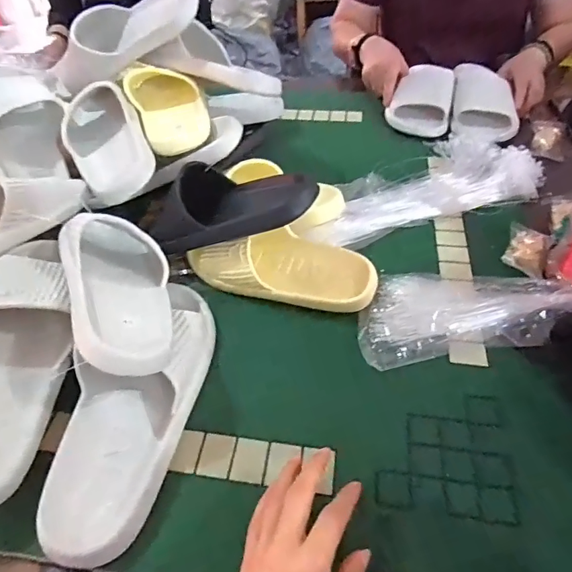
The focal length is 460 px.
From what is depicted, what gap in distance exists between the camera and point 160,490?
40.6 cm

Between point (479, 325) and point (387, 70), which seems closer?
point (479, 325)

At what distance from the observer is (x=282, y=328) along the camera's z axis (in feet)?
1.696

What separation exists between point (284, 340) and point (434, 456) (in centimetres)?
18.7

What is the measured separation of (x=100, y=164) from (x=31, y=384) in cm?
29.0

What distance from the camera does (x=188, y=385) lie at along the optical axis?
452mm

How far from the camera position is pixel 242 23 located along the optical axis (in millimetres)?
2368

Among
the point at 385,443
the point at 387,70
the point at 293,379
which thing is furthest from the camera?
the point at 387,70

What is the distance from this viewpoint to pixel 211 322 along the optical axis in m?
0.521

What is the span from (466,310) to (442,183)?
23.5 centimetres

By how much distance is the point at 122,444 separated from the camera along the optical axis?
0.420 metres

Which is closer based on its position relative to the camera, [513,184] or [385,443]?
[385,443]

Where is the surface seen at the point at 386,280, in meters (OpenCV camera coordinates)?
(0.121, -0.006, 0.553)

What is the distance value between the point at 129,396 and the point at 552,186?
686 mm

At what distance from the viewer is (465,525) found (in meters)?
0.377

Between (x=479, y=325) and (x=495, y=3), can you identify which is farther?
(x=495, y=3)

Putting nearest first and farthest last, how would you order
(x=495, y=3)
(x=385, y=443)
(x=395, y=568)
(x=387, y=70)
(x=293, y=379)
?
(x=395, y=568) → (x=385, y=443) → (x=293, y=379) → (x=387, y=70) → (x=495, y=3)

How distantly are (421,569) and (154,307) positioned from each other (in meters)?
0.325

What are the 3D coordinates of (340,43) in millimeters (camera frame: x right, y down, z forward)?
(122, -542, 1008)

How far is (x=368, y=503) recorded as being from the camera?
0.396 meters

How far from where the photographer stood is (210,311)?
0.530 metres

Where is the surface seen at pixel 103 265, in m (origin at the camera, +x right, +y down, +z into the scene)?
(-0.202, -0.023, 0.506)

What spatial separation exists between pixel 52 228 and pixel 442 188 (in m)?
0.523
